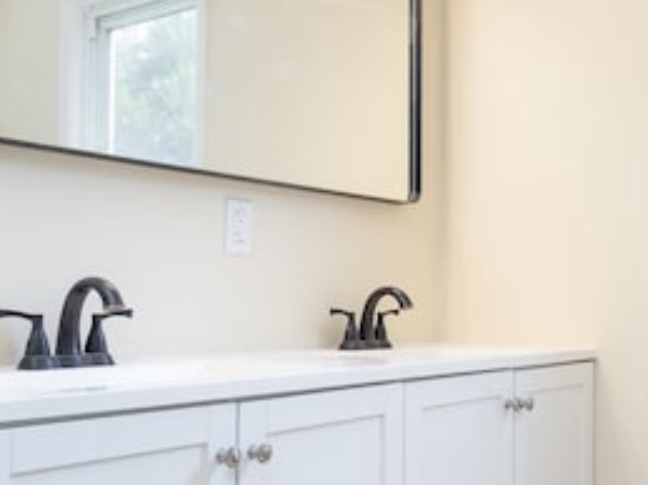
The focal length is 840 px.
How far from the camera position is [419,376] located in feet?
5.28

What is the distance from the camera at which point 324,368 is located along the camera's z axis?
4.81ft

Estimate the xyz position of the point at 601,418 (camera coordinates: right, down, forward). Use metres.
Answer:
(0.72, 0.46, 2.09)

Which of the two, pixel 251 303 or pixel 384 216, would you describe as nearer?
pixel 251 303

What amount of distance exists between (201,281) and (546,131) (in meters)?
1.02

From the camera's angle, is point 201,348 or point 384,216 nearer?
point 201,348

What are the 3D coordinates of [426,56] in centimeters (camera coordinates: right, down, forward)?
(30, -54, 247)

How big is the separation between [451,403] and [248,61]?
0.88m

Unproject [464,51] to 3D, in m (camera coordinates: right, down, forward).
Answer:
(0.41, -0.56, 2.47)

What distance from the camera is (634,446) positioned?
6.67 ft

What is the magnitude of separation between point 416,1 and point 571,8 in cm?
44

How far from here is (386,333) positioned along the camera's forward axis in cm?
225

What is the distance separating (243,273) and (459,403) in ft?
1.88

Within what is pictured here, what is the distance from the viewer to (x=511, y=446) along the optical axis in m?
1.84

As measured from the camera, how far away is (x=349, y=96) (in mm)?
2212

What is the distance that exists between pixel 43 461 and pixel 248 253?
946 millimetres

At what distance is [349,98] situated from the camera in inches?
87.1

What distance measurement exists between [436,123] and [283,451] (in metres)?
1.38

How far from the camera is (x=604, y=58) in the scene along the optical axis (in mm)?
2158

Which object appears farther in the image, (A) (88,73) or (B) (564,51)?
(B) (564,51)

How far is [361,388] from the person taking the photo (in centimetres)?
149
